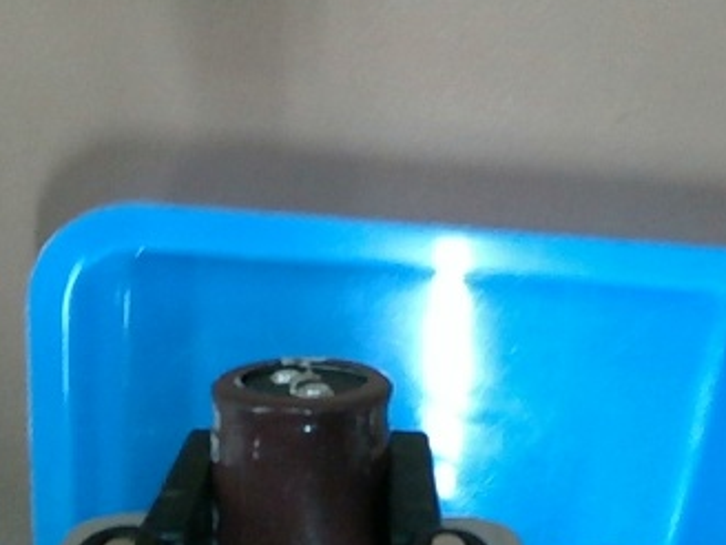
How far apart are the dark brown electrolytic capacitor at (302, 499) and the tray at (618, 379) in real space, point to point? I need it in centimetres. Number only. 21.6
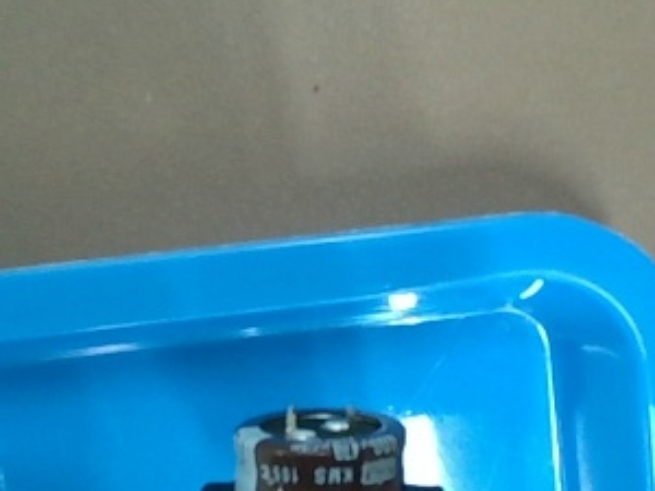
How far apart are point (481, 308) and point (215, 385) in real space, point to point? I need it in centimetres. Number only. 6.7
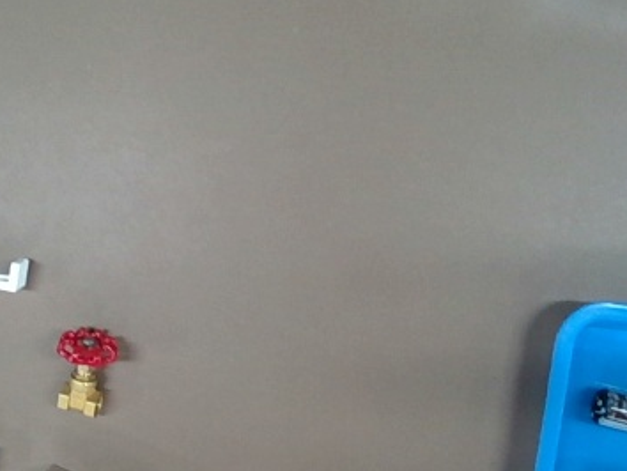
How far apart are point (475, 117) and point (454, 280) in real space, point to point? I need it in centimetres. Number only. 13.5
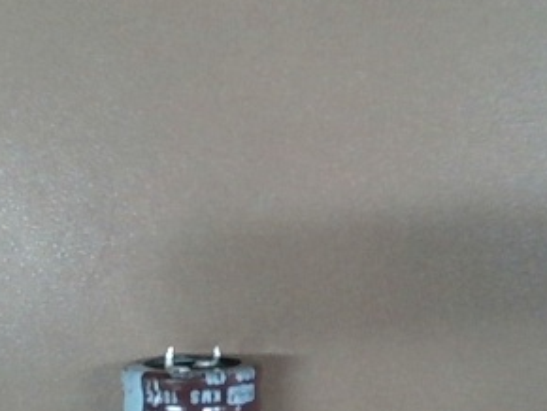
How far apart are point (436, 293) and point (76, 295) in real space, point to point? I need it in centimetres. Number only. 8.6
